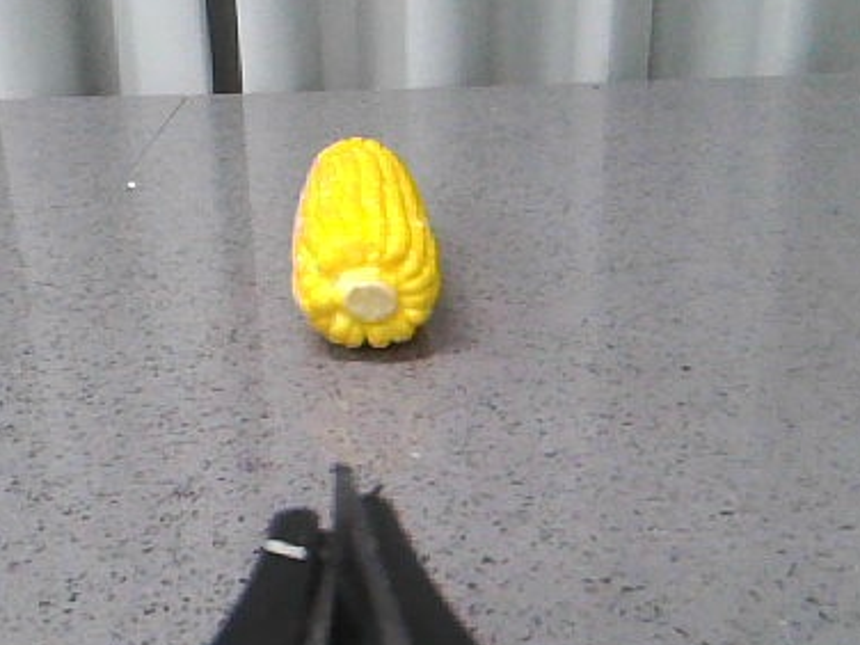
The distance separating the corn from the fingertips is 26 cm.
